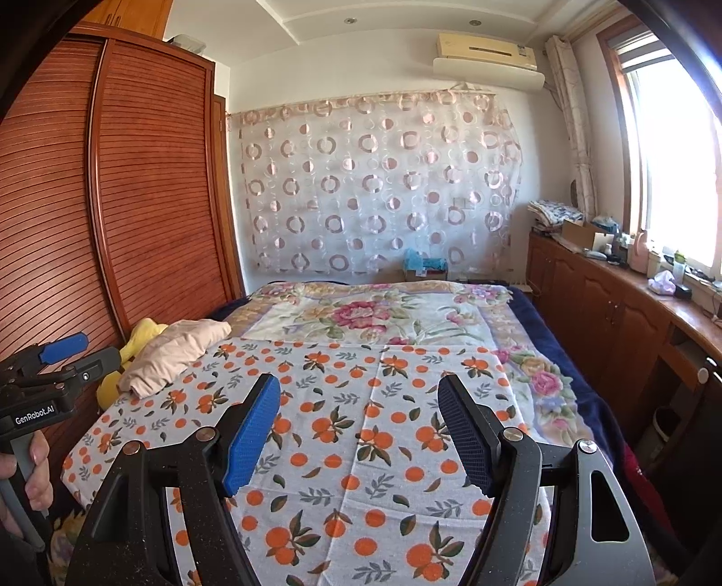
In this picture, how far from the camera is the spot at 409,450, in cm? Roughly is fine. 25cm
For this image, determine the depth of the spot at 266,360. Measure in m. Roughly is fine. 0.41m
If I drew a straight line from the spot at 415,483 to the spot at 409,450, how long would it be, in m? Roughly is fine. 0.04m
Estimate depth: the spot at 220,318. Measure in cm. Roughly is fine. 111cm
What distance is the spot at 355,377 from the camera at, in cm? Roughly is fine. 37cm
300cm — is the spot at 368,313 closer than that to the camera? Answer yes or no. Yes
